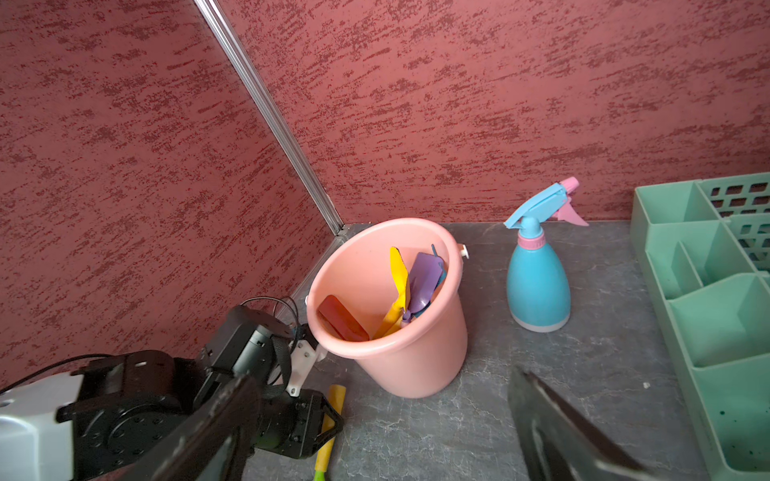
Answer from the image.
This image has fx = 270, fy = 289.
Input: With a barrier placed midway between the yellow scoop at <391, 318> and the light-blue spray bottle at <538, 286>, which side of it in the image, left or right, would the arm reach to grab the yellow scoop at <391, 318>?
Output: left
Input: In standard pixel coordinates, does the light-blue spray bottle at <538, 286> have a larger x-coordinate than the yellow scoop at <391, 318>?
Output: yes
